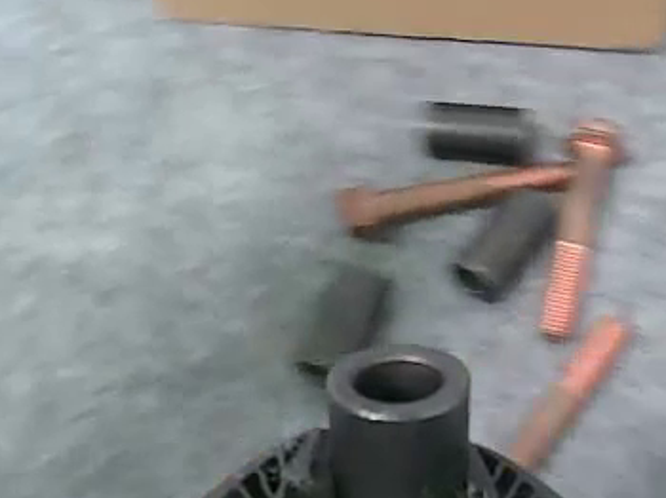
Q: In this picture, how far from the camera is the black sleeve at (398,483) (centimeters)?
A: 10.9 cm
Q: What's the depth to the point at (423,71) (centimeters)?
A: 31.3 cm
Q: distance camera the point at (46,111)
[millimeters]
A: 328 mm
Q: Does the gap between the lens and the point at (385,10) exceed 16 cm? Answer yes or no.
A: yes
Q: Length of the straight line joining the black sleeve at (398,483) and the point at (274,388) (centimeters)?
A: 15.1 cm
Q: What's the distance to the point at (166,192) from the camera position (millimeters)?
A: 301 mm
